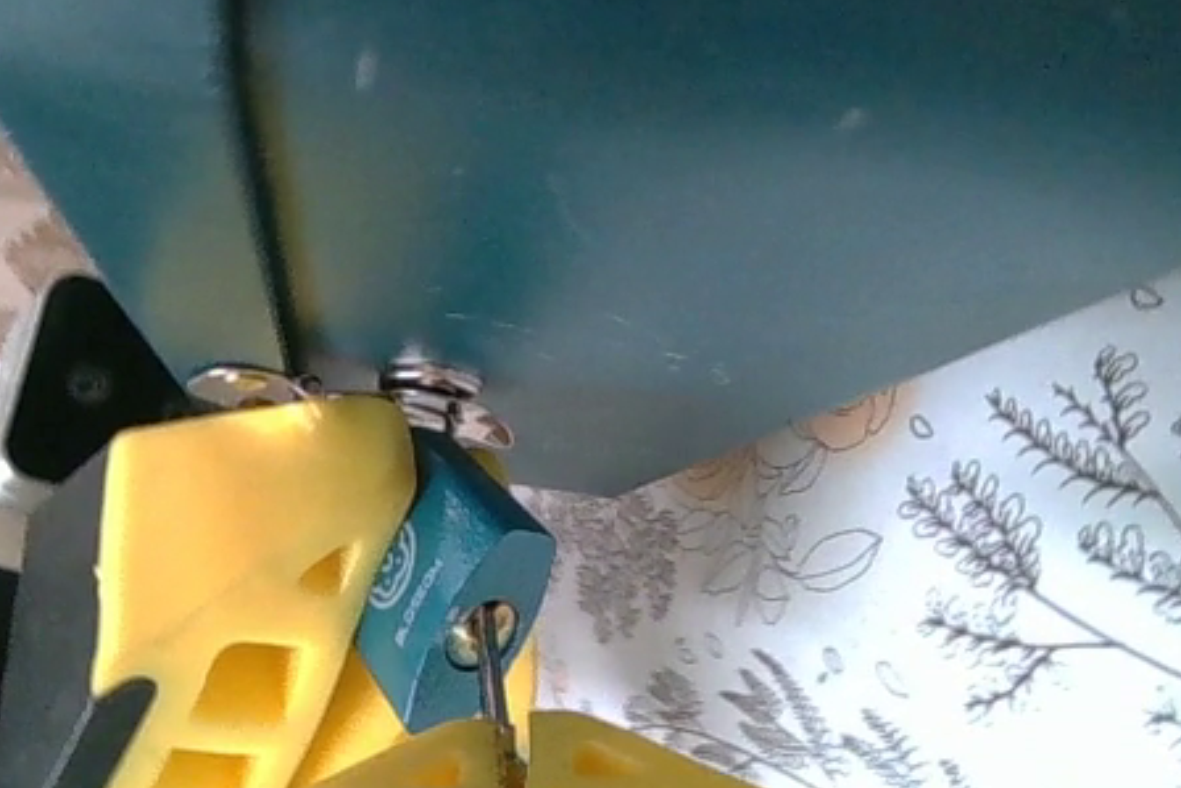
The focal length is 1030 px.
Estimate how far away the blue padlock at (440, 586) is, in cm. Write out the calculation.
Physical span ≈ 1.7 cm
Endpoints: (380, 569), (534, 614)
Apparent span = sqrt((534 - 380)^2 + (614 - 569)^2) = 160 px
Distance = focal length * physical span / apparent span = 1030 * 1.7 / 160 = 10.9 cm
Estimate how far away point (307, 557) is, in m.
0.10
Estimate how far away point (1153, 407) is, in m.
0.11
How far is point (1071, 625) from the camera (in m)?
0.12
